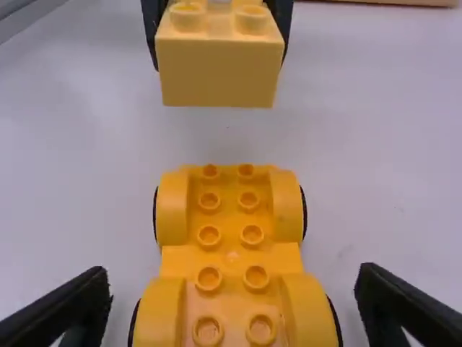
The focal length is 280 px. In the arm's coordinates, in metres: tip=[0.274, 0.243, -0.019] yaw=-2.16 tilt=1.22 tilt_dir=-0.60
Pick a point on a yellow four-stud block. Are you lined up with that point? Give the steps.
Yellow four-stud block: pixel (218, 72)
Spot straight below the gripper: (233, 283)
Error right in the picture ≈ -0.005 m
Error up in the picture ≈ 0.031 m
Picture right, in the arm's axes = (cos(yaw), sin(yaw)) = (cos(-2.16), sin(-2.16)) = (-0.556, -0.831)
Picture up, in the arm's axes = (-sin(yaw), cos(yaw)) = (0.831, -0.556)
Move = error right × picture right + error up × picture up = -0.005 × (-0.556, -0.831) + 0.031 × (0.831, -0.556) = (0.029, -0.013) m
Target = tip + move = (0.274, 0.243) + (0.029, -0.013) = (0.303, 0.230) m
Length of the move = √(0.029² + (-0.013)²) = 0.032 m
Lined up (within 0.02 m)? 0.032 ≥ 0.02, so no
